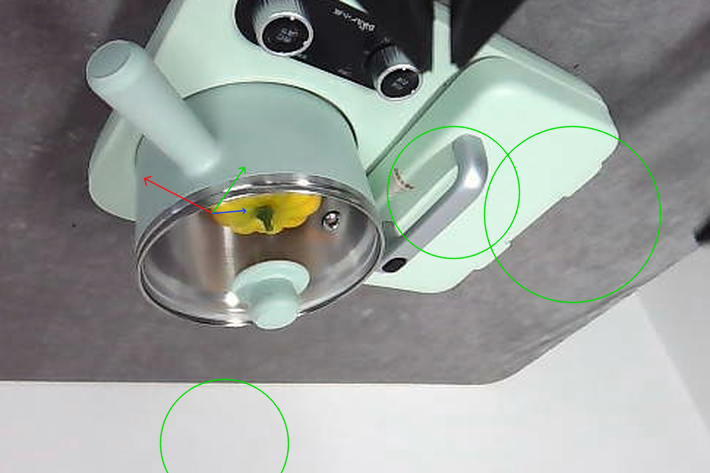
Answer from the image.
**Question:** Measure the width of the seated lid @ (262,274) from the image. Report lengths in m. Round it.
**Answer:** 0.09 m

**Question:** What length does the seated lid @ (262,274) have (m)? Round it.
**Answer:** 0.15 m

